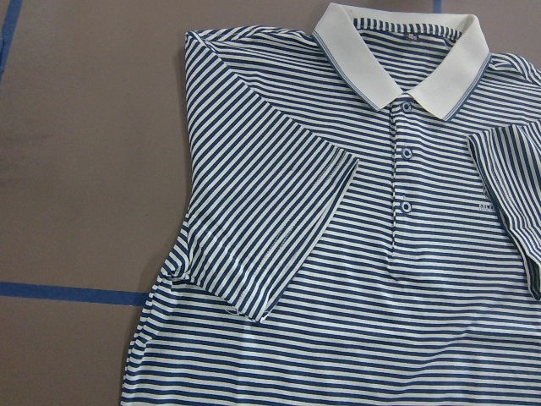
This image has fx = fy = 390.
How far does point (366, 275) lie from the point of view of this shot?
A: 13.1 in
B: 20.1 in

A: 13.1 in

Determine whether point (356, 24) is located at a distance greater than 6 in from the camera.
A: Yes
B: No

A: Yes

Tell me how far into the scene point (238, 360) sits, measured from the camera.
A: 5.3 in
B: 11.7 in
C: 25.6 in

B: 11.7 in

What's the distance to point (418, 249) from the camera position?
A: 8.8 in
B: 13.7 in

B: 13.7 in

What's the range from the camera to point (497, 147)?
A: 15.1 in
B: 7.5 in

A: 15.1 in

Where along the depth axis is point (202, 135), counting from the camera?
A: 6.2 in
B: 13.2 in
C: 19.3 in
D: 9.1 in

B: 13.2 in

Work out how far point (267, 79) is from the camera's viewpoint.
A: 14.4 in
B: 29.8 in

A: 14.4 in

